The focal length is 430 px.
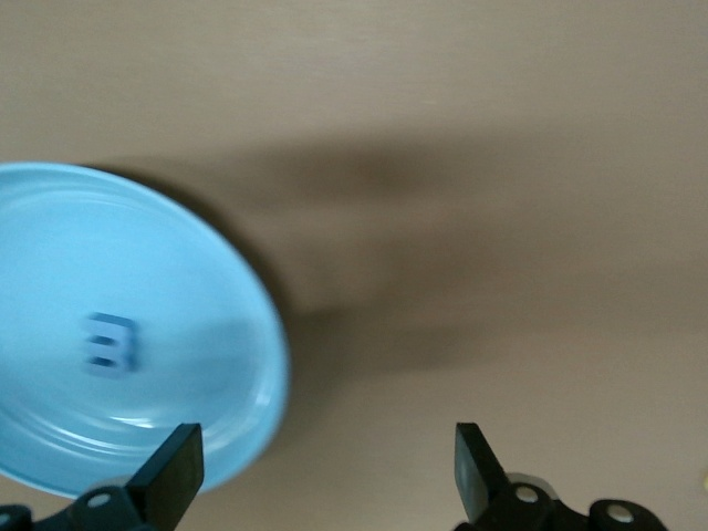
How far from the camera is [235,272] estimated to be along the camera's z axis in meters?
0.205

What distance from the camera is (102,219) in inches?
8.24

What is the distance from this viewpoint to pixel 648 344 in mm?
244

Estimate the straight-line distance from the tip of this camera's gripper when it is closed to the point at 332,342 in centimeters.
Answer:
8.1

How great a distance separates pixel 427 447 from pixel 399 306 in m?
0.101

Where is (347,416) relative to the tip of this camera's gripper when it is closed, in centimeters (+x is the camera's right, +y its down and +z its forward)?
(0.4, 2.7, 9.7)

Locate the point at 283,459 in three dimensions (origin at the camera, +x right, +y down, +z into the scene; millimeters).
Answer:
(-47, 121, 273)

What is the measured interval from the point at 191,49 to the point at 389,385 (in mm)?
201

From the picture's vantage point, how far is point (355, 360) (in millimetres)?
246

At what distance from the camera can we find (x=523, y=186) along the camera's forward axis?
0.693 ft

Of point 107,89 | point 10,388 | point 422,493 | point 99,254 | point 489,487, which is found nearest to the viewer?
point 489,487

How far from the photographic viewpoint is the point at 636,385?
0.254m

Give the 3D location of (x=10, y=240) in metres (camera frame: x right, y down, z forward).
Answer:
(-0.173, -0.015, 0.212)

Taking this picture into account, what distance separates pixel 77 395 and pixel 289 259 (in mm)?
151

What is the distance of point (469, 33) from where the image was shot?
187 millimetres

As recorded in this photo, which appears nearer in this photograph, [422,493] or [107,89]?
[107,89]

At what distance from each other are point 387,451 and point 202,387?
12.1 centimetres

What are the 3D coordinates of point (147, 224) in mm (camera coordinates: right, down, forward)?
(-102, -23, 208)

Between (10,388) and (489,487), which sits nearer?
(489,487)

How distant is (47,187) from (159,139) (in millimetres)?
57

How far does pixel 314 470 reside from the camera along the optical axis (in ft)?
0.906

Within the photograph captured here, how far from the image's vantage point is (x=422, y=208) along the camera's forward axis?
0.215m

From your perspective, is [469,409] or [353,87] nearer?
[353,87]

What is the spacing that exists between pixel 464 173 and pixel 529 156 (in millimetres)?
32

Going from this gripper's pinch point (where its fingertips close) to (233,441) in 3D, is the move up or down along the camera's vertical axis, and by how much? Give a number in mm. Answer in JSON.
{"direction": "down", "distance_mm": 36}

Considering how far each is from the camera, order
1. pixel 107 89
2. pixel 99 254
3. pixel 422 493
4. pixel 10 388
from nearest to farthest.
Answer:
pixel 107 89 < pixel 99 254 < pixel 10 388 < pixel 422 493

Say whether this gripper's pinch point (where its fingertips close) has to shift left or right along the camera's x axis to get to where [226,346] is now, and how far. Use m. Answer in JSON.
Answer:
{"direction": "left", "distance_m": 0.061}
